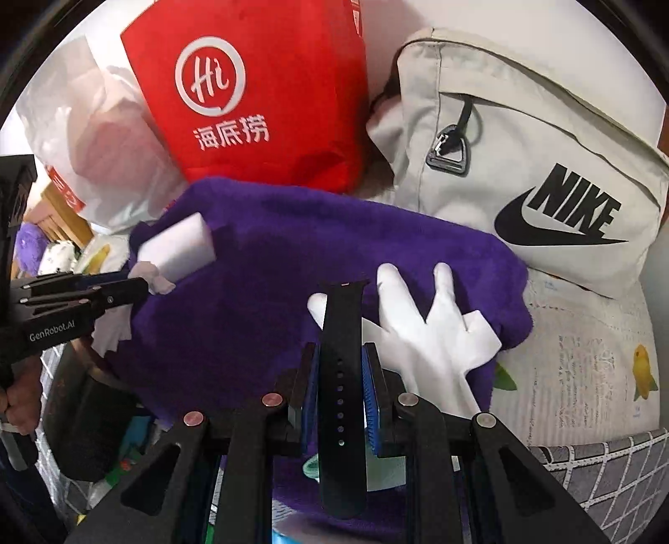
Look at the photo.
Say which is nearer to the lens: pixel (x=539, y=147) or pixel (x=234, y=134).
Pixel (x=539, y=147).
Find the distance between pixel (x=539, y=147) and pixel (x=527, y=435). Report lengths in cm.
20.1 centimetres.
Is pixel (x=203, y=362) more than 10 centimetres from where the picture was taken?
Yes.
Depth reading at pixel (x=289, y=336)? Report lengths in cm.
17.5 centimetres.
